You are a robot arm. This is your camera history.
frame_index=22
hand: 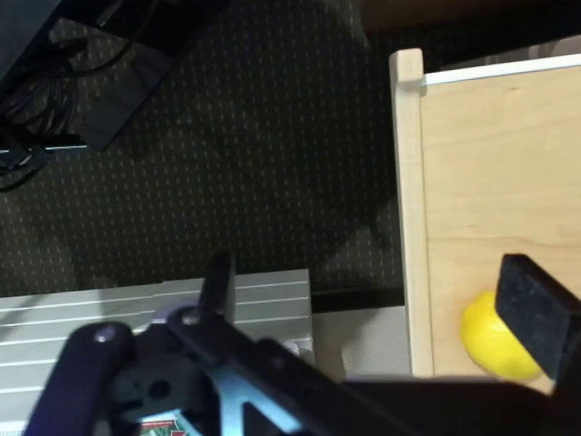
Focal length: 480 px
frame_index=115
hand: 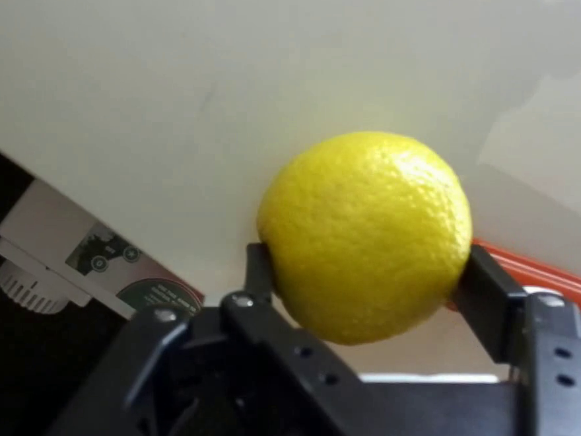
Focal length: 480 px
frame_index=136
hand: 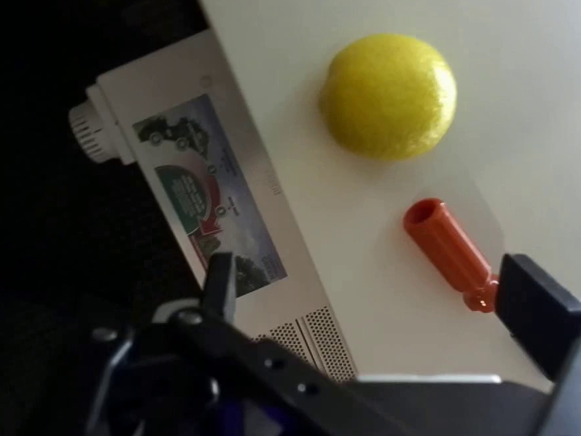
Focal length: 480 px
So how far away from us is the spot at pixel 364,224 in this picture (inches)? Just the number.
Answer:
12.4
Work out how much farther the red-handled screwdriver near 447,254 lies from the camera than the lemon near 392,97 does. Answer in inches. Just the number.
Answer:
1.8
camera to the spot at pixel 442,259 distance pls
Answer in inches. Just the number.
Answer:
11.9
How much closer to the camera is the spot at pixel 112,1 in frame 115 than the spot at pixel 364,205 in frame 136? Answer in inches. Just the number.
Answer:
6.1
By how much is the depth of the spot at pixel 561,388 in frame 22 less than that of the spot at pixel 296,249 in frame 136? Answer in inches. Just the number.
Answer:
16.3
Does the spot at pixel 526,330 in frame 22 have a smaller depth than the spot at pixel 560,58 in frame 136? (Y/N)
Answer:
Y.
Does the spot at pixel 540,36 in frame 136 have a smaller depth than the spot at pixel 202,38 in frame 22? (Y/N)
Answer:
Y.
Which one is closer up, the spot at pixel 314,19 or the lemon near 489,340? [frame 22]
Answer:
lemon near 489,340
